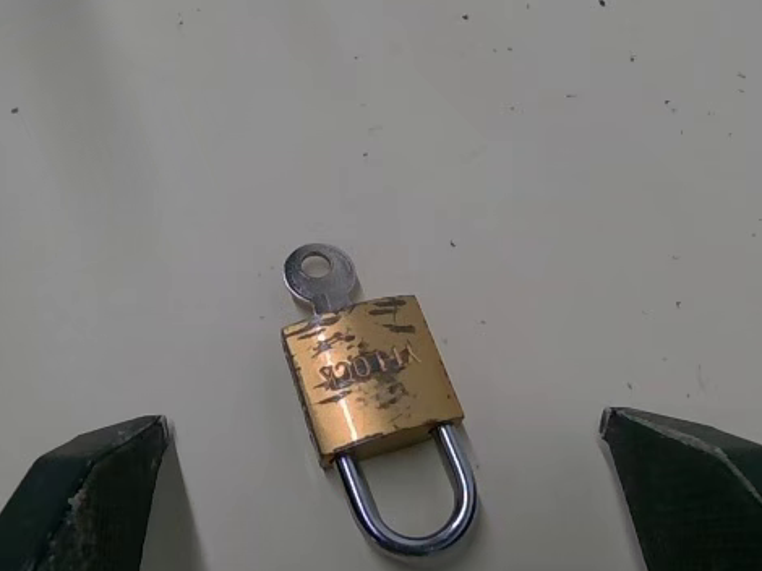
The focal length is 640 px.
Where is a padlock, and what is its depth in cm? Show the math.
Position in the image: (372, 382)
Opposite edges: (309, 424), (444, 369)
Apparent span = √((444 - 309)² + (424 - 369)²) = 146 px
True span ≈ 2.3 cm
Distance from the camera = focal length × true span / apparent span = 640 × 2.3 / 146 = 10.1 cm
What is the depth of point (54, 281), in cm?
11.7
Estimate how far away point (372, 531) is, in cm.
9.5
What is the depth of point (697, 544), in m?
0.08
